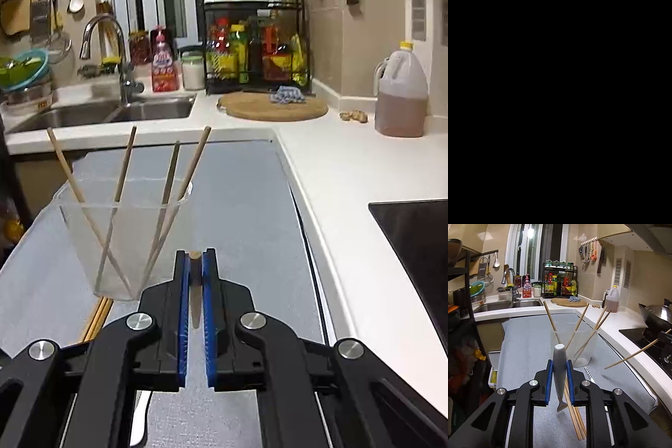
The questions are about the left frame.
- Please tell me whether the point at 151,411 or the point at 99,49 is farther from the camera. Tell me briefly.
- The point at 99,49 is the more distant one.
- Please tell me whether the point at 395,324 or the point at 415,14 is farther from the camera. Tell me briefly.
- The point at 415,14 is the more distant one.
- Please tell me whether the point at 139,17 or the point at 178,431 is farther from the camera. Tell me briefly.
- The point at 139,17 is the more distant one.
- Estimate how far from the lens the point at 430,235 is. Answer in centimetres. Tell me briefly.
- Roughly 38.2 centimeters from the viewpoint.
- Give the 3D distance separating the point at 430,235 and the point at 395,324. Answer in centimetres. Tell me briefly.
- About 17.4 centimeters.
